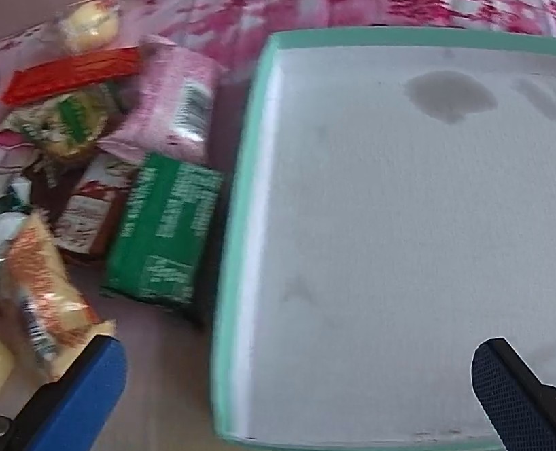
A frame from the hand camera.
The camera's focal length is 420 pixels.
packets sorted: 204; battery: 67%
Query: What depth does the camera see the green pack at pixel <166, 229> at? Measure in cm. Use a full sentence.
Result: The distance between the lens and the green pack at pixel <166, 229> is 18.7 centimeters.
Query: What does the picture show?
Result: A gripper is over a pale tray with a teal rim, with various colourful packets lying to its left and a pink and white patterned cloth behind.
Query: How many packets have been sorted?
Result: 204 packets have been sorted.
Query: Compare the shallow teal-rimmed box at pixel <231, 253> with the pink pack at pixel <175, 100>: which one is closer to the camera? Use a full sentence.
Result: Between the shallow teal-rimmed box at pixel <231, 253> and the pink pack at pixel <175, 100>, the lens is nearest to the shallow teal-rimmed box.
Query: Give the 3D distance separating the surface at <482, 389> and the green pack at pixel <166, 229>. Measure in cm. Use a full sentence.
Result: The estimated distance from the green pack at pixel <166, 229> to the surface at <482, 389> is 14.5 centimeters.
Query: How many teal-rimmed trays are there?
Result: Just one
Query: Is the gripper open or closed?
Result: The gripper is open.
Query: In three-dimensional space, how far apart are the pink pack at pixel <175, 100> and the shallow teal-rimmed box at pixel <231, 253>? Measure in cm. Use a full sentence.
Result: Measured point to point, the pink pack at pixel <175, 100> and the shallow teal-rimmed box at pixel <231, 253> are 10.0 centimeters apart.
